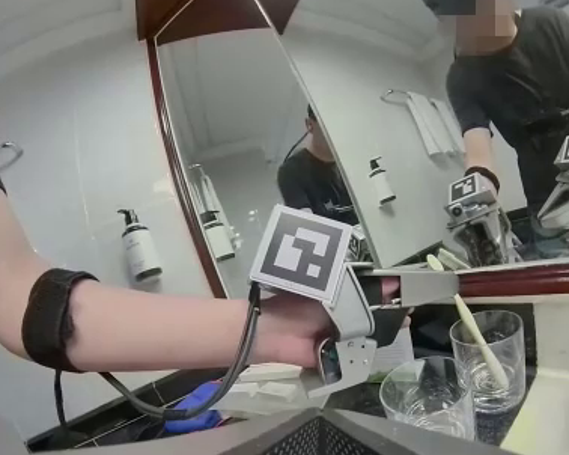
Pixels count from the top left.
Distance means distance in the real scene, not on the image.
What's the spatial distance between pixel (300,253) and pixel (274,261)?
roughly 0.020 meters
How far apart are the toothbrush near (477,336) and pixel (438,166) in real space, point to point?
roughly 1.160 meters
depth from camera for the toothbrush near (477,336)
roughly 0.169 meters
